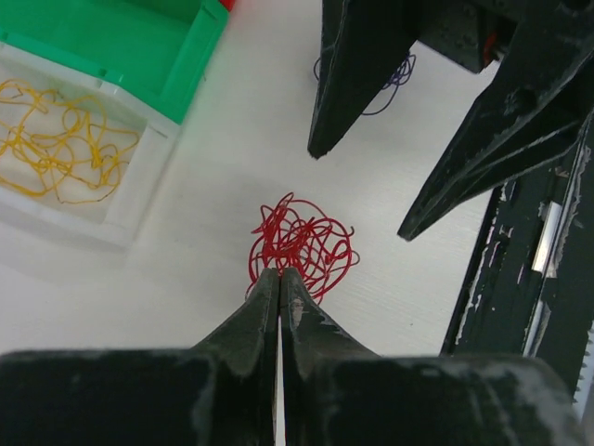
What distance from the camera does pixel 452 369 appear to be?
0.107 feet

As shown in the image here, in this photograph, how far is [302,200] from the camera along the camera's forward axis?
1.266 feet

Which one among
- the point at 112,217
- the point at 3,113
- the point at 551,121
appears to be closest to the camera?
the point at 551,121

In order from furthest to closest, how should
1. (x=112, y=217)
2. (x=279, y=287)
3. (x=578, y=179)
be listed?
(x=578, y=179) → (x=112, y=217) → (x=279, y=287)

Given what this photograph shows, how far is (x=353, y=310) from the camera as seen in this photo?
375 mm

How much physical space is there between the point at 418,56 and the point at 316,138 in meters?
0.270

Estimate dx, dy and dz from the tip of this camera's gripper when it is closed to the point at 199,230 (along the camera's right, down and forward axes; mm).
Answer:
(-88, -12, 232)

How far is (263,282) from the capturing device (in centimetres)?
12.3

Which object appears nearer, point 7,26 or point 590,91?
point 590,91

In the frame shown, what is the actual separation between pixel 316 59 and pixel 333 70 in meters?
0.252

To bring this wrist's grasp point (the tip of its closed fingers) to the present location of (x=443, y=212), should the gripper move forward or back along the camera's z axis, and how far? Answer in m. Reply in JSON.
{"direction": "forward", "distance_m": 0.026}

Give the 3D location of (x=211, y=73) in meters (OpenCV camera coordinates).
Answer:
(-0.087, -0.151, 0.402)

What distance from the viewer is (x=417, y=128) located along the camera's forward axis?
40.0 centimetres

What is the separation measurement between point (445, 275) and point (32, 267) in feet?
1.289

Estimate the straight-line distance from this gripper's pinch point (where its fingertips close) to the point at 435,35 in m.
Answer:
0.133

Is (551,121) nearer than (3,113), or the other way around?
(551,121)

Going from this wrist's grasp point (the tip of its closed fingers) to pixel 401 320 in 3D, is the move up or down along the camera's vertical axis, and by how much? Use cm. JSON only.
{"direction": "down", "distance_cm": 7.1}

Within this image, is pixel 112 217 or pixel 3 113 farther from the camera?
pixel 3 113

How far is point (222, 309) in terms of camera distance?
14.64 inches

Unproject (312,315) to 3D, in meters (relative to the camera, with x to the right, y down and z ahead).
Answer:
(0.004, 0.022, 0.096)

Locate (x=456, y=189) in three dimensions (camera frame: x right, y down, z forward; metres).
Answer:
(0.064, -0.014, 0.162)

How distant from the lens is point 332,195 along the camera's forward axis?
389mm

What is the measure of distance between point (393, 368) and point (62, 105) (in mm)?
442

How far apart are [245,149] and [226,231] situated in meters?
0.083

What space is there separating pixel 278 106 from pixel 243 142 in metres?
0.051

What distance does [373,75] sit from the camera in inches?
7.75

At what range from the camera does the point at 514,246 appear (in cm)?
38.6
